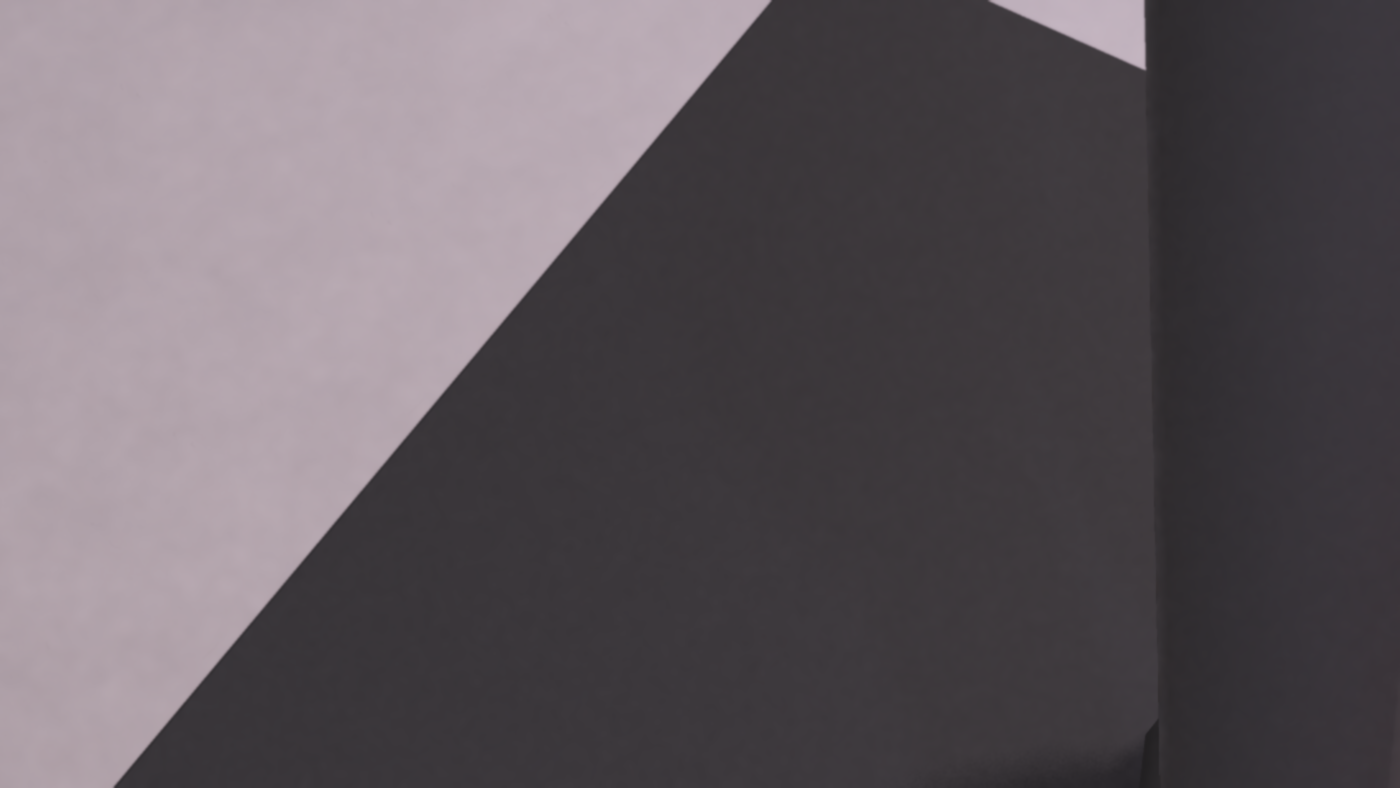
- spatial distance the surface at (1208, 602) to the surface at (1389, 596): 0.03m
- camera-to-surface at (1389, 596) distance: 0.51m
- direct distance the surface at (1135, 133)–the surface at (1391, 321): 0.58m
